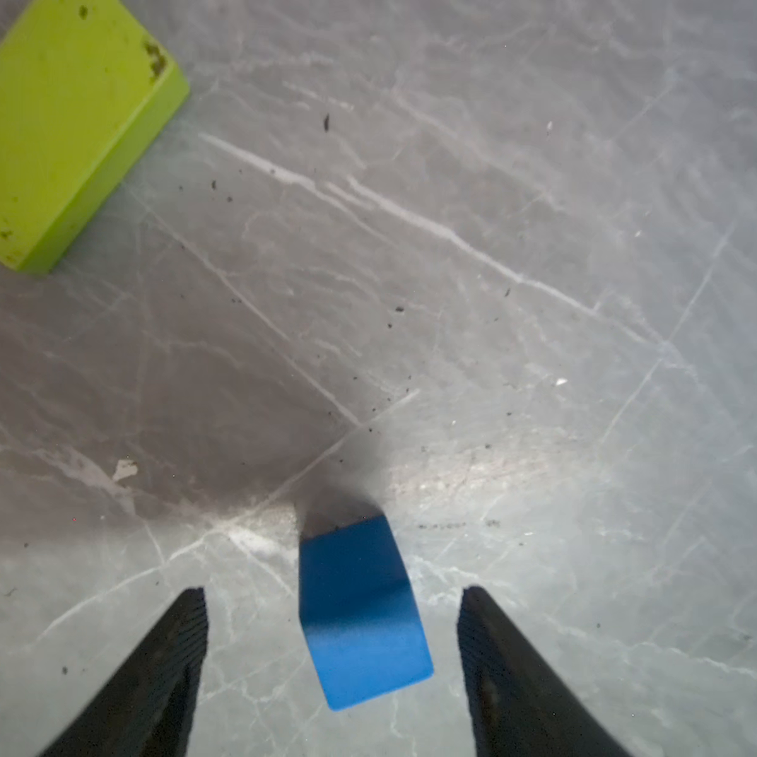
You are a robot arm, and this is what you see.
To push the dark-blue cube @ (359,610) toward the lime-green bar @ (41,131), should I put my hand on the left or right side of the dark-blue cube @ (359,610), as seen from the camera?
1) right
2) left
1
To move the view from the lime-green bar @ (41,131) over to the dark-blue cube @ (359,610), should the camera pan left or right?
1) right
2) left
1
